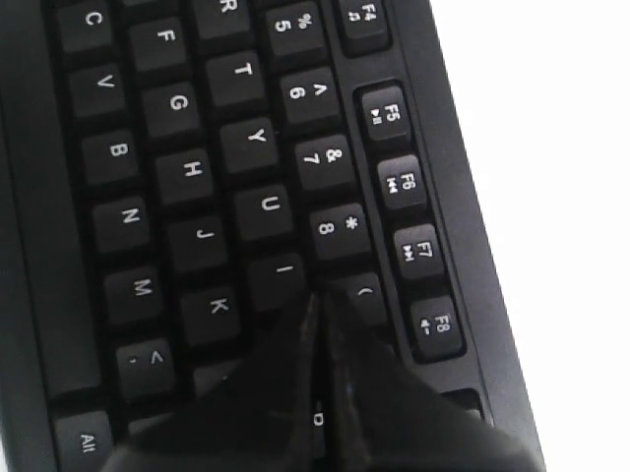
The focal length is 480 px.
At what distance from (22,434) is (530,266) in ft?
0.49

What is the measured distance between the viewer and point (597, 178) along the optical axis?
148 millimetres

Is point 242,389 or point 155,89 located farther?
point 155,89

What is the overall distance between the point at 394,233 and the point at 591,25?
3.69 inches

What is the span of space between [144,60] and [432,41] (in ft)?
0.26

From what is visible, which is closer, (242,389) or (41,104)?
(242,389)

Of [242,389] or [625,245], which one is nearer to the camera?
[242,389]

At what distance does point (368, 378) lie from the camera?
0.08 metres

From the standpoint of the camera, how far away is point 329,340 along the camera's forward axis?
0.302 ft

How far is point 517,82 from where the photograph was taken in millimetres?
150

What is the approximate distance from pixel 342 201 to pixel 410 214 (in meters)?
0.02

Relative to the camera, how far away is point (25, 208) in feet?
0.44

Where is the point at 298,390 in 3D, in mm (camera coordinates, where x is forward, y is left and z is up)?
(71, 2, -26)

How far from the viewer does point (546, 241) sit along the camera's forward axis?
147 millimetres

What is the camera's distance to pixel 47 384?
130mm

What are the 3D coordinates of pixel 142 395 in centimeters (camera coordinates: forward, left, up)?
(12.6, 4.4, -4.7)

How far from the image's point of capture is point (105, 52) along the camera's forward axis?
0.443 ft

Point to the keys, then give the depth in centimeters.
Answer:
(184, 178), 13.1 centimeters
